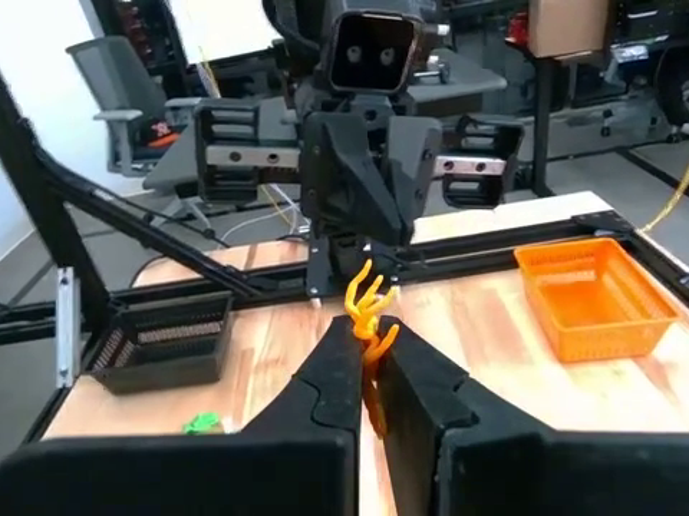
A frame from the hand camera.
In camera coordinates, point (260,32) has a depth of 2.8 m.
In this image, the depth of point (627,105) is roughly 3.3 m.
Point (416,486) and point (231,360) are 0.5 m apart.
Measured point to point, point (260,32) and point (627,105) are 2.6 m apart.
